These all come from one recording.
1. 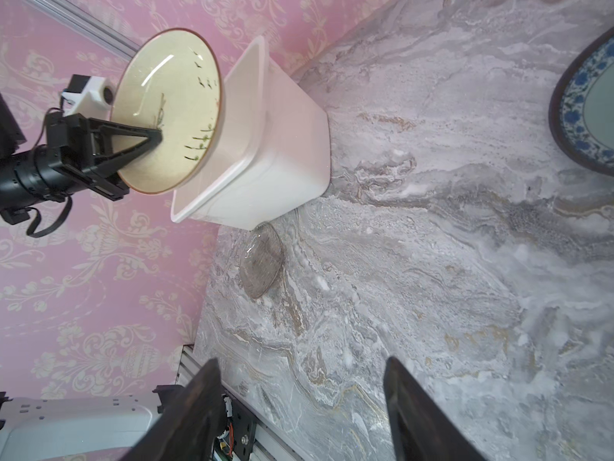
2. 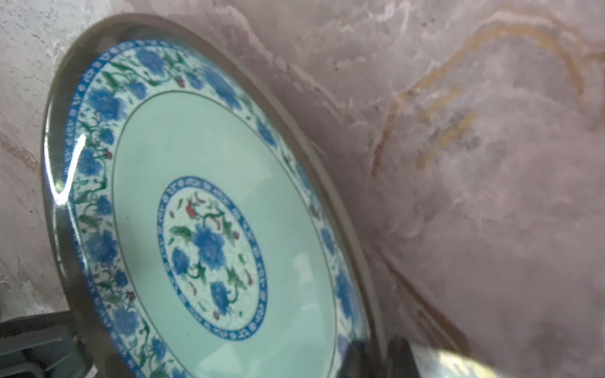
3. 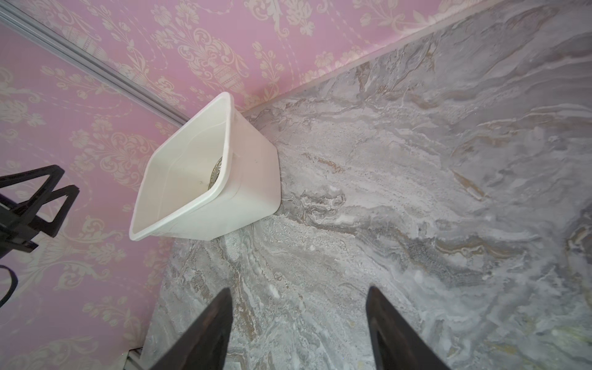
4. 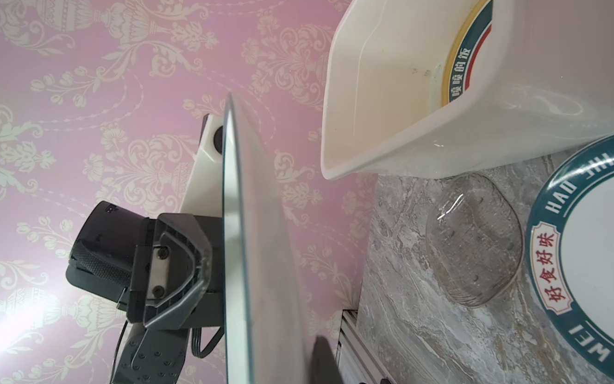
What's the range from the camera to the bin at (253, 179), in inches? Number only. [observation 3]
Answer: 15.9
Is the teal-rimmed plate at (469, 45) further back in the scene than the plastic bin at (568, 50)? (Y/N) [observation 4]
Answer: Y
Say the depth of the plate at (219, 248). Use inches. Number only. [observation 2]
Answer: 5.4
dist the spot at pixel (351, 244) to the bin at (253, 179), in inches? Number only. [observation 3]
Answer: 8.4
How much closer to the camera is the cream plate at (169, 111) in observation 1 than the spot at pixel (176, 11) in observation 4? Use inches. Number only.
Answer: 11.9
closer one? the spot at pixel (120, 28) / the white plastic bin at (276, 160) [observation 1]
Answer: white plastic bin at (276, 160)
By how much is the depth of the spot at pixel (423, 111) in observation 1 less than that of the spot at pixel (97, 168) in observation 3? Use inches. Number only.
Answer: 9.6
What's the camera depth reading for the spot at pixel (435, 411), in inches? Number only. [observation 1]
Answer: 2.8
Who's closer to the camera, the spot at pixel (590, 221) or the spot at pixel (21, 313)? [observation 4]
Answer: spot at pixel (590, 221)
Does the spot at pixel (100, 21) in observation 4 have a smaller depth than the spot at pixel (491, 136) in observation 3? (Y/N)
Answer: N
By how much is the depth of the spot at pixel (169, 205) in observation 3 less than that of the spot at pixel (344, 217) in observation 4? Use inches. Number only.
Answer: 7.9
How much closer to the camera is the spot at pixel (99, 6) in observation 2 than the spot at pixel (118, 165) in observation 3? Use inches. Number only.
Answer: 19.7
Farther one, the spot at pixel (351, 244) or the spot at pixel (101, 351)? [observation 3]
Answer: spot at pixel (101, 351)
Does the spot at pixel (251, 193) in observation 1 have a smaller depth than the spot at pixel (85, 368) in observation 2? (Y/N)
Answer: N
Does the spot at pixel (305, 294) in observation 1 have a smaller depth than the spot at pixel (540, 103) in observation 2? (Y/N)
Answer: N
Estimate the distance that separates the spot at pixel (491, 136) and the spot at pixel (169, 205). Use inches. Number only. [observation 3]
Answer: 26.8
